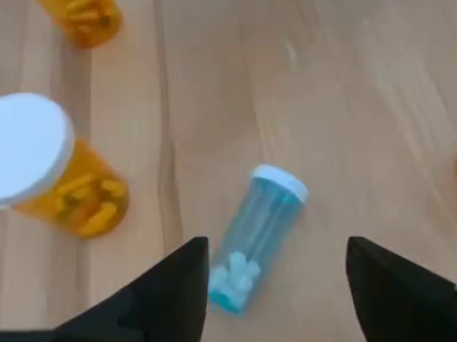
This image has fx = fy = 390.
[request] Of the blue bottle at (276, 195) and the white cap at (13, 148), which is a longer way from the camera? Answer in JSON.
[reply] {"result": "blue bottle"}
[request] What is the length of the blue bottle at (276, 195) at its widest or tallest, whichever is longer, in meters? Roughly is fine. Answer in JSON.
[reply] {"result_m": 0.06}
[request] Give your best guess for how wide the blue bottle at (276, 195) is. Use meters. Roughly is fine. Answer in JSON.
[reply] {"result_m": 0.02}
